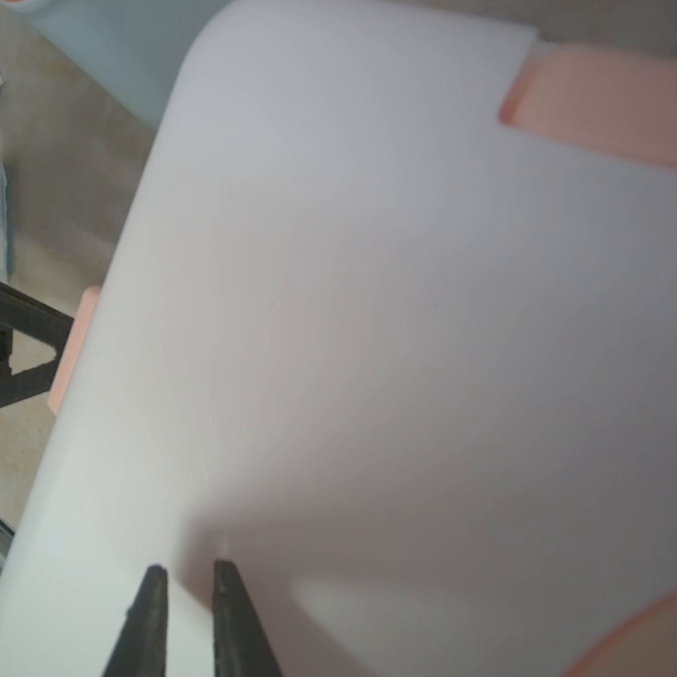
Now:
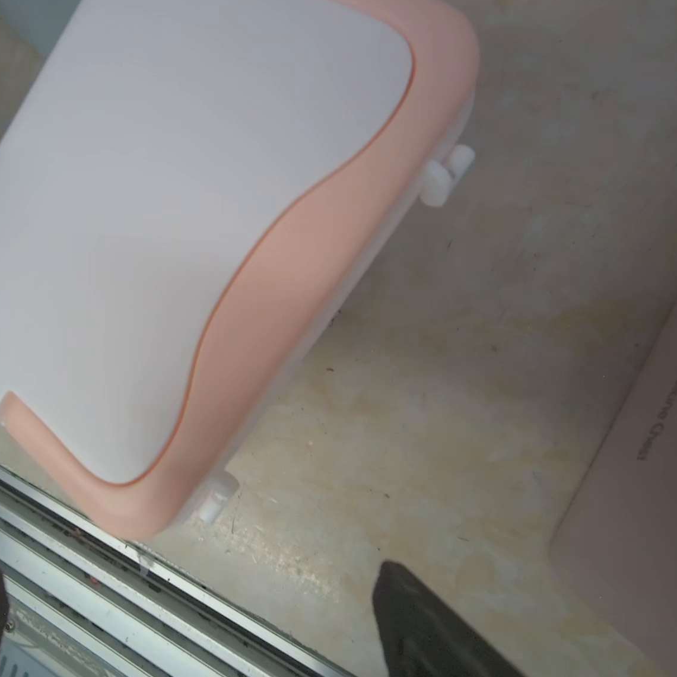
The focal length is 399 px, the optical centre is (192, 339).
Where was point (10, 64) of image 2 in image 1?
[99, 121]
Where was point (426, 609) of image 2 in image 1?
on the gripper
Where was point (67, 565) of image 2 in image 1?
out of view
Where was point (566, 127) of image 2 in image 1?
out of view
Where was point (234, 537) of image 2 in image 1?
out of view
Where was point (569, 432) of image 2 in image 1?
out of view
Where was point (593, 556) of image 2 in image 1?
out of view
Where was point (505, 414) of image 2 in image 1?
out of view
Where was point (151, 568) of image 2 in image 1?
out of view
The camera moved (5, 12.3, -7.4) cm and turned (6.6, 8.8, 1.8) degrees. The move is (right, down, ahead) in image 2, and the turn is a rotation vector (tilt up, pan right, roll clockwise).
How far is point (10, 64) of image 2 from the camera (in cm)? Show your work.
Match in image 1: (99, 121)
Lens distortion: small, but non-square pixels can throw off triangulation
Depth by eye ≈ 36.3 cm
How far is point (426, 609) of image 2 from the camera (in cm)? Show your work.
Match in image 1: it moves with the camera, so can't triangulate
Depth by eye ≈ 7.6 cm
